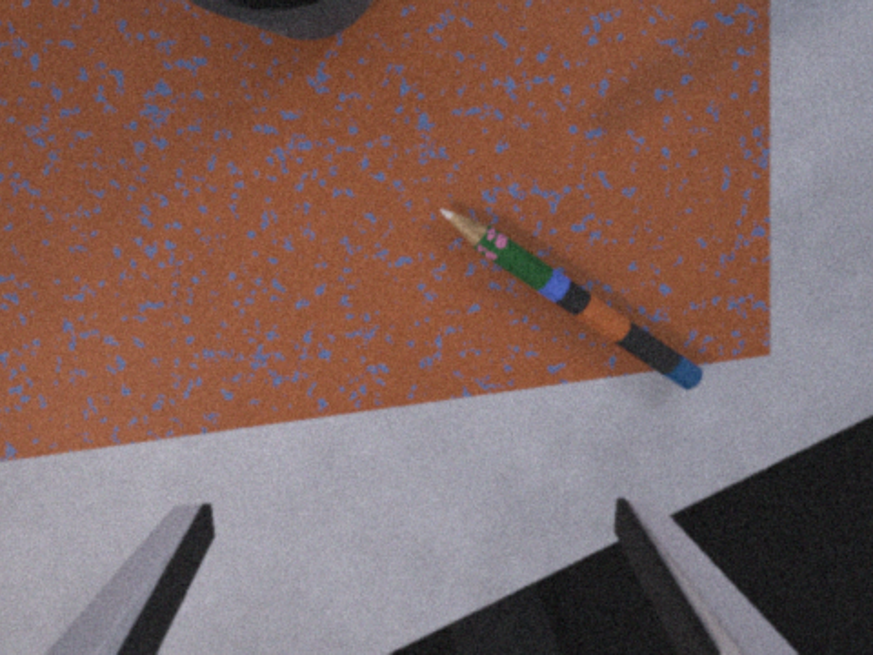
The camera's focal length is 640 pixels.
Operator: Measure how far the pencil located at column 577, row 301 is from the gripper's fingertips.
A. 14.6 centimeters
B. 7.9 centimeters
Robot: A
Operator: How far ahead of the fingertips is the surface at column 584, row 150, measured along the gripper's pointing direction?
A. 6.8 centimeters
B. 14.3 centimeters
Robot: B
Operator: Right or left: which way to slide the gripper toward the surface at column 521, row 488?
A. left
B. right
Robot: B
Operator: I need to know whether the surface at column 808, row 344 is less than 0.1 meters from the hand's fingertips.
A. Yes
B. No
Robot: B
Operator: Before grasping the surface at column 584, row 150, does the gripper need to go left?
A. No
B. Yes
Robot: A
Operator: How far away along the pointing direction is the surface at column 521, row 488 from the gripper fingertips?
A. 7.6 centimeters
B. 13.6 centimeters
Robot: B
